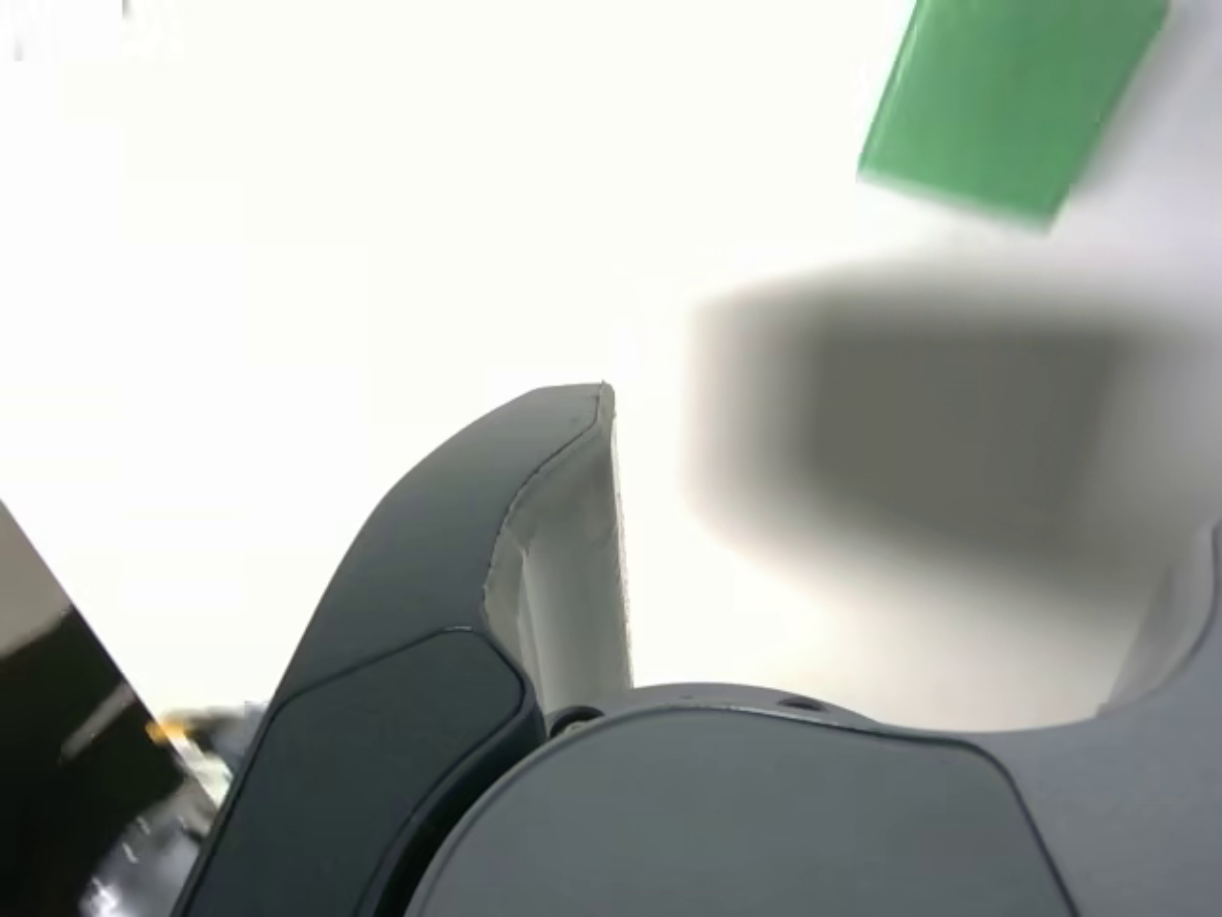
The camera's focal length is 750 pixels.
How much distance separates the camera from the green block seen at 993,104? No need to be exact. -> 0.14 m
